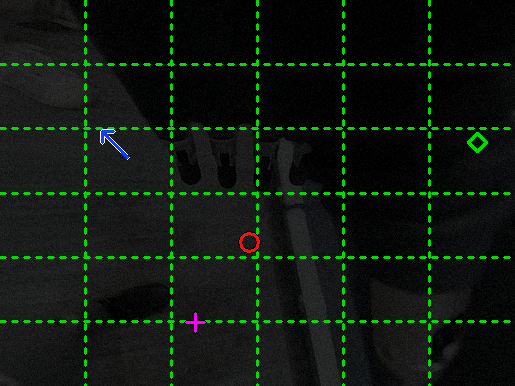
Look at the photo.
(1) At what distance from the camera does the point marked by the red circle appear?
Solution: roughly 639 mm
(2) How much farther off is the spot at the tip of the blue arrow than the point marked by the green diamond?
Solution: roughly 567 mm
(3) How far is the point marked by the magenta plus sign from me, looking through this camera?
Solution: roughly 551 mm
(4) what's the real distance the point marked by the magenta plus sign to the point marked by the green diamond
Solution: roughly 601 mm
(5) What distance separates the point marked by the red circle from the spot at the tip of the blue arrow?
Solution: roughly 448 mm
